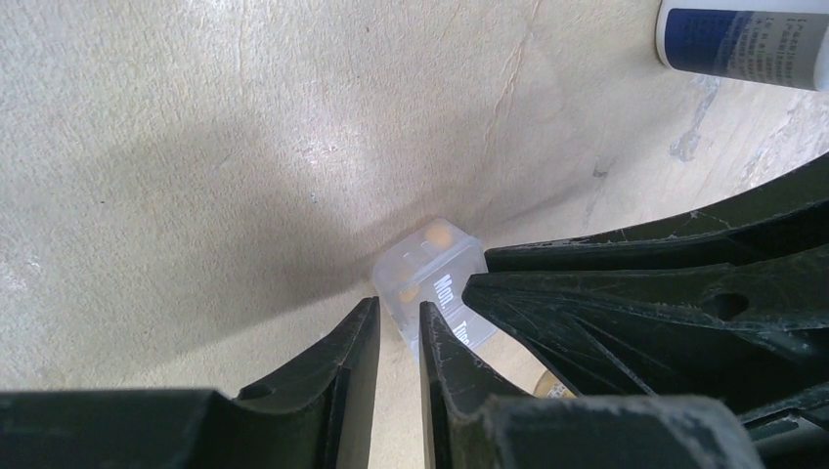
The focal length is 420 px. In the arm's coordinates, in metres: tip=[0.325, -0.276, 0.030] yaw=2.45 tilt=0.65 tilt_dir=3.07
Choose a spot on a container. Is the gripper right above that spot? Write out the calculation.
Container: pixel (424, 269)
Spot straight below the gripper: (391, 298)
Error right in the picture ≈ 0.013 m
Error up in the picture ≈ 0.009 m
Picture right, in the arm's axes = (cos(yaw), sin(yaw)) = (cos(2.45), sin(2.45)) = (-0.770, 0.638)
Picture up, in the arm's axes = (-sin(yaw), cos(yaw)) = (-0.638, -0.770)
Move = error right * picture right + error up * picture up = 0.013 * (-0.770, 0.638) + 0.009 * (-0.638, -0.770) = (-0.016, 0.001) m
Goal = tip + move = (0.325, -0.276) + (-0.016, 0.001) = (0.309, -0.275) m
Distance to move = sqrt((-0.016)^2 + 0.001^2) = 0.016 m
Lined up (within 0.02 m)? 0.016 < 0.02, so yes
